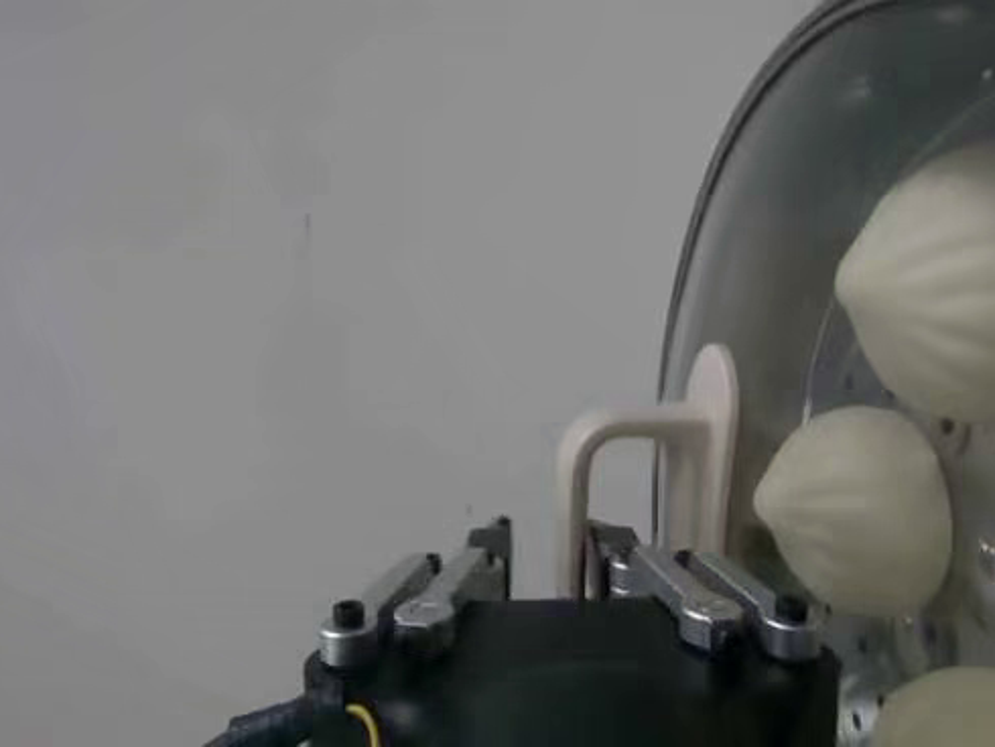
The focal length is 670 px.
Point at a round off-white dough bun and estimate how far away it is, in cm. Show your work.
Pixel: (853, 498)
Edges: (787, 560), (939, 471)
Size in the image = √((939 - 787)² + (560 - 471)²) = 176 px
Actual size ≈ 5.9 cm
Depth = focal length × actual size / size in the image = 670 × 5.9 / 176 = 22.5 cm
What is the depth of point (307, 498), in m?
0.54
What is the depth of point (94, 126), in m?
0.53
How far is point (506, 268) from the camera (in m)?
0.53
